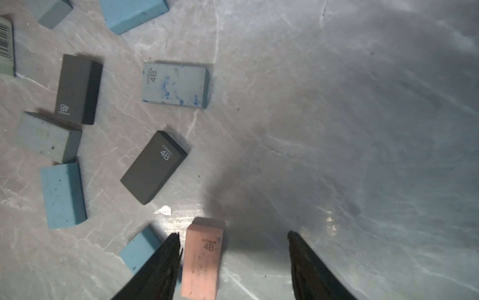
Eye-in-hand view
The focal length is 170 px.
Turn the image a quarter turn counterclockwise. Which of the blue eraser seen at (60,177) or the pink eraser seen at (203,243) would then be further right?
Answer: The pink eraser.
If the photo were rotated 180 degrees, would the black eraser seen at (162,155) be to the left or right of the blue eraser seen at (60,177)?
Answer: Left.
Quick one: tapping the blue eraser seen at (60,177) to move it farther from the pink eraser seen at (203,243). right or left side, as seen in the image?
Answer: Right.
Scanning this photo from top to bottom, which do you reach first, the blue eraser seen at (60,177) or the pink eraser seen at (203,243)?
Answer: The blue eraser.
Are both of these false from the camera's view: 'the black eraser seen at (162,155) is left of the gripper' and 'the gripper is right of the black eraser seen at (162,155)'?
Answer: No.
